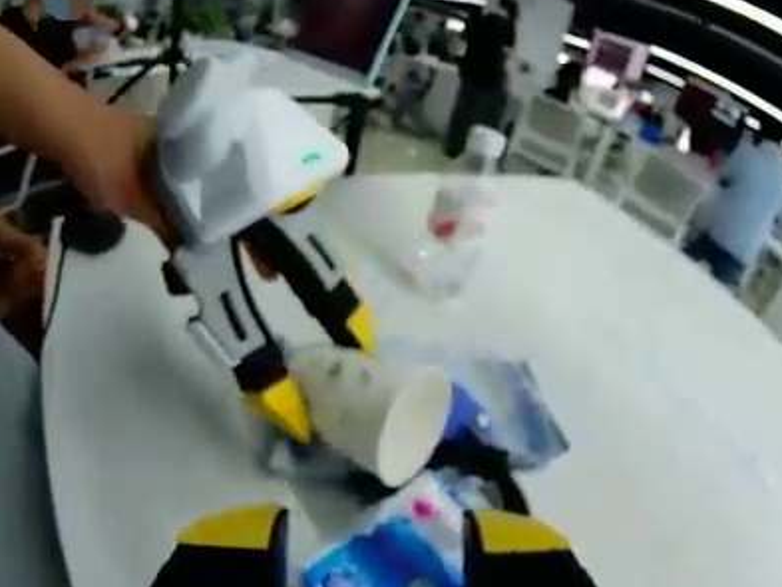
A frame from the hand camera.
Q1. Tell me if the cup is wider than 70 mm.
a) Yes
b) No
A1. b

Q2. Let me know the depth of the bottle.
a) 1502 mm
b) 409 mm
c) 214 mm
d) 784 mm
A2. b

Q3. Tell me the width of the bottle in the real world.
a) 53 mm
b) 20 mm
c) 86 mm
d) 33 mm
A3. a

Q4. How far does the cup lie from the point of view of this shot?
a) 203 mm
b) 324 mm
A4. a

